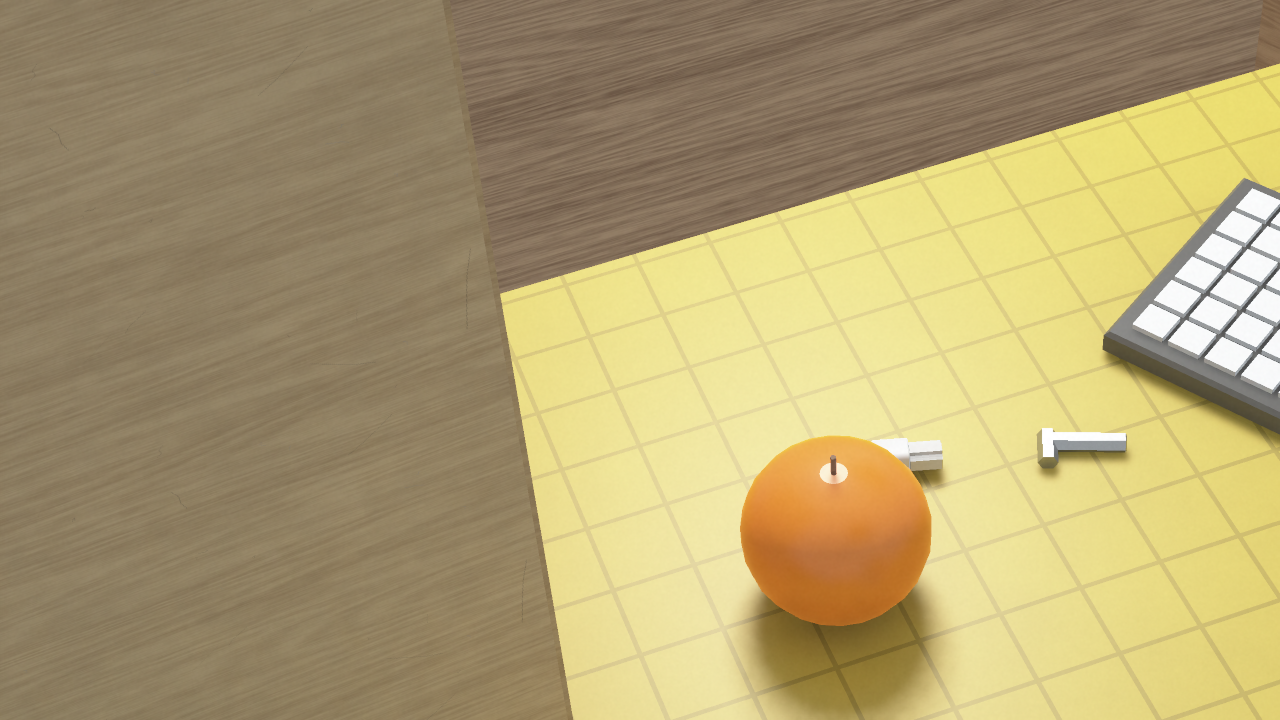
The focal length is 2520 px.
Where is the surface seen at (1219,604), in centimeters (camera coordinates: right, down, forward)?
(24.9, 10.5, 108.6)

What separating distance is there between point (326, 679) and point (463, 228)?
21.6cm

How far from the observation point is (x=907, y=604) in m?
1.099

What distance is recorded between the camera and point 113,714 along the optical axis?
3.009 feet

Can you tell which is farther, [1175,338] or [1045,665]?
[1175,338]

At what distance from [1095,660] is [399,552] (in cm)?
32.4

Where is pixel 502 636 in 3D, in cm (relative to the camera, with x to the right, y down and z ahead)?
(-5.3, 10.7, 97.8)

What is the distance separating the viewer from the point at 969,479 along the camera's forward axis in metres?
1.145

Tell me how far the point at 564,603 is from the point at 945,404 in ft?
0.674

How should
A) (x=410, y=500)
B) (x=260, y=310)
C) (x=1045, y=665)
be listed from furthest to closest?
(x=1045, y=665)
(x=410, y=500)
(x=260, y=310)

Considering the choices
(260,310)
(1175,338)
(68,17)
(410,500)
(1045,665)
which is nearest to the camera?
(68,17)

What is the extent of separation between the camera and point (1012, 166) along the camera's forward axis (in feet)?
4.208

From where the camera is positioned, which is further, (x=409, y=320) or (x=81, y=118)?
(x=409, y=320)

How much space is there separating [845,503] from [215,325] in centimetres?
33.1

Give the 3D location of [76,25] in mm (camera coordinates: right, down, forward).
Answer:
(-159, -94, 713)

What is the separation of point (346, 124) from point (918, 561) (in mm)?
386

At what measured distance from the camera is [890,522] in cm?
104.8

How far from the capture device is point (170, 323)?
802 millimetres

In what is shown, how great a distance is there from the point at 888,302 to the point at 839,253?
4.2 centimetres

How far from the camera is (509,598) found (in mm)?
964

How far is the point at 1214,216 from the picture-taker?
1.227m

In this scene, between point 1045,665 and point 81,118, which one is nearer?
point 81,118

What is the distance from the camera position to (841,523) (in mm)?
1043
